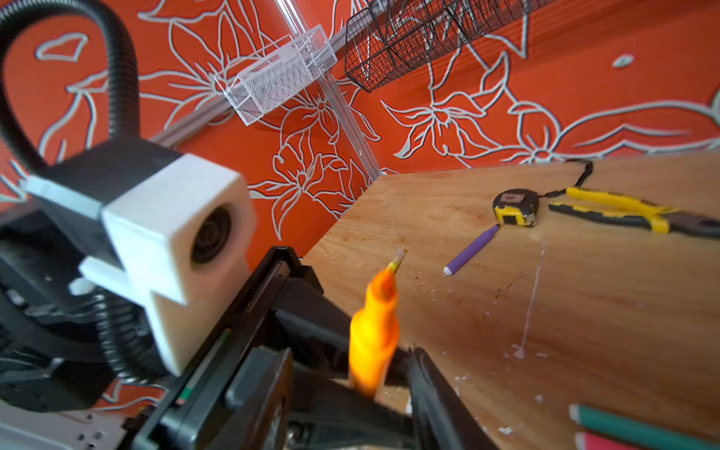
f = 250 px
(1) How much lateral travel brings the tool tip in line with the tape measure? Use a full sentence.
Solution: Measured sideways from the fingers, the position of the tape measure is 27.1 cm right.
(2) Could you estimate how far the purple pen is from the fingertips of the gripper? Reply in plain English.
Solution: Straight-line range from the fingertips to the purple pen: 38.4 cm.
